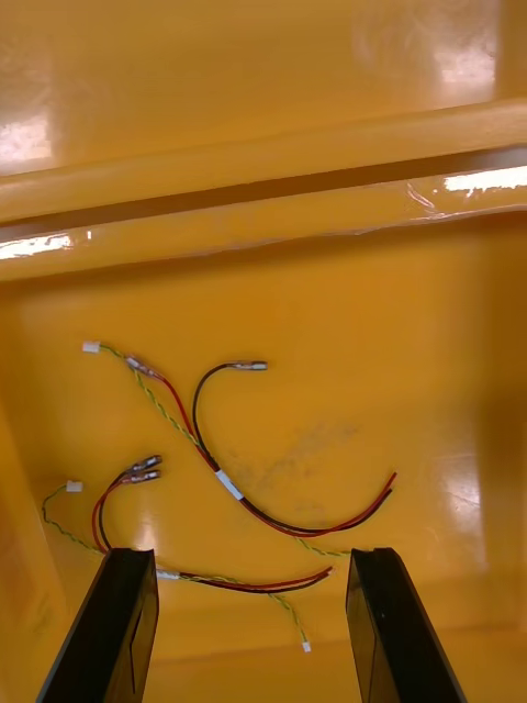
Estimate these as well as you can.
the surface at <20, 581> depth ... 10 inches
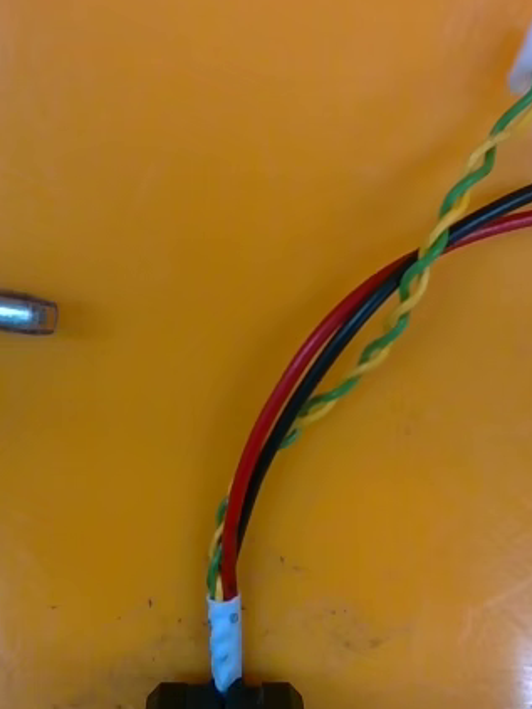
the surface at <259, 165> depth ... 3 inches
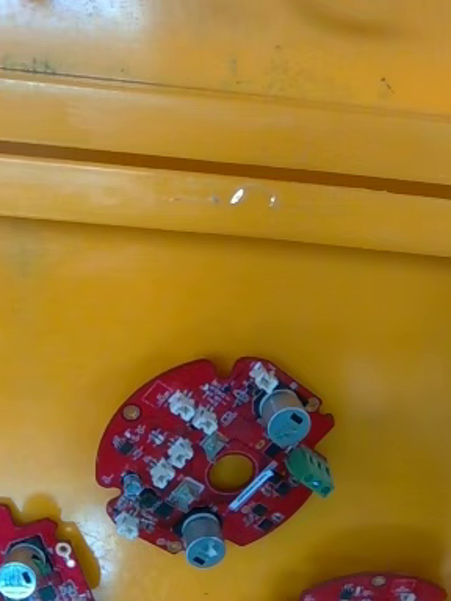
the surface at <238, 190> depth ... 6 inches
